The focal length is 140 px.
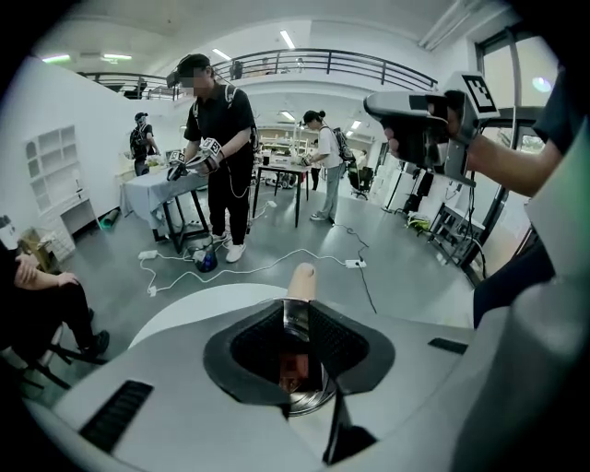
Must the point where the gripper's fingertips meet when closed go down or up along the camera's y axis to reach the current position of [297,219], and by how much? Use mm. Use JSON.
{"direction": "up", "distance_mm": 272}

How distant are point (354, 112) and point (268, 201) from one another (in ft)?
13.60

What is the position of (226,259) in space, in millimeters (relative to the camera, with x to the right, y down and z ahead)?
(-710, 263, 1334)

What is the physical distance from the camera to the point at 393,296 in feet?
3.78

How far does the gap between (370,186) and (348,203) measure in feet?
7.27

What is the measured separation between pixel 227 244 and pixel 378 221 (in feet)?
9.08

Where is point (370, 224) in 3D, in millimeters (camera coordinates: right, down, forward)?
(1422, -181, 2479)

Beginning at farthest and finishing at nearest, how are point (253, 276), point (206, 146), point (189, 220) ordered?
point (189, 220) > point (253, 276) > point (206, 146)

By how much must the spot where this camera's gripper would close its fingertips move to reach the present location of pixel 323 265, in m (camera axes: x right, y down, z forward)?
(0.285, 0.289, 1.339)

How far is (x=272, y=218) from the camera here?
227.6 centimetres

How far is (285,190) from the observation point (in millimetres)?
3739

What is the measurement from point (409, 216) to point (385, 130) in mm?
3480

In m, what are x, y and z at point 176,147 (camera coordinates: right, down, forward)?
(-5.768, -4.177, 4.891)

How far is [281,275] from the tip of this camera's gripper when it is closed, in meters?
1.24

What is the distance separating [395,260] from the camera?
162.1 centimetres

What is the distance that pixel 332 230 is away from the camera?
2130 mm

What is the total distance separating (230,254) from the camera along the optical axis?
4.417ft

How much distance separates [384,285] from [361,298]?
1.195 feet

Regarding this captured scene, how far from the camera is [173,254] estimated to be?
1246 millimetres

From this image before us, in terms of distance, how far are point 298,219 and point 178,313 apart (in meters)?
2.12

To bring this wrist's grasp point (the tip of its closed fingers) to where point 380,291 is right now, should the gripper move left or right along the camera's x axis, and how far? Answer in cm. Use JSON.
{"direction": "right", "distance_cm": 82.7}

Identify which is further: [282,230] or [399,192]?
[399,192]

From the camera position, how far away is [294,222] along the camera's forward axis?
2.22 meters

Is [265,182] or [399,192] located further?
[265,182]

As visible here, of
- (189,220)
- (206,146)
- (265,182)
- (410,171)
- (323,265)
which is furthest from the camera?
(265,182)

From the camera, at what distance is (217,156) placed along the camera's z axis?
0.66 meters

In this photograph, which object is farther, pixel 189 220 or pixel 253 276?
pixel 189 220
